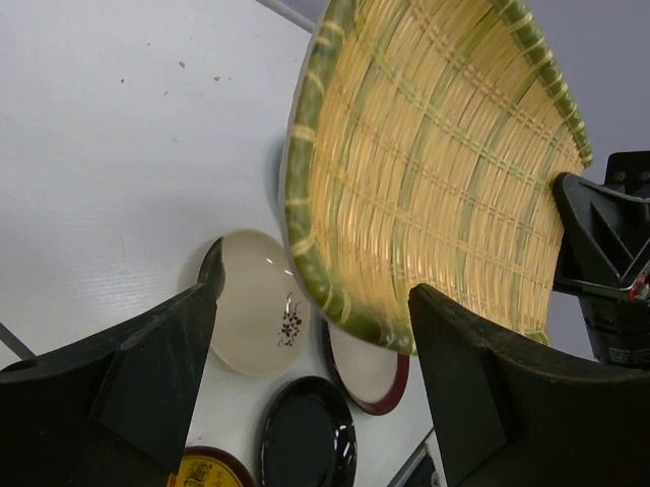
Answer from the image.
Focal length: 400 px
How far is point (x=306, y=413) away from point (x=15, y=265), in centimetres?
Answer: 29.5
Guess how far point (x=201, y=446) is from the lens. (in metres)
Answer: 0.308
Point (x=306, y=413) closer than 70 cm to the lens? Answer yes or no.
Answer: yes
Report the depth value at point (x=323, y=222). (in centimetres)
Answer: 14.7
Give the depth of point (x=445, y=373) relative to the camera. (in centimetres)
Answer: 11.1
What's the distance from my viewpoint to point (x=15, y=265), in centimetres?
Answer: 25.5
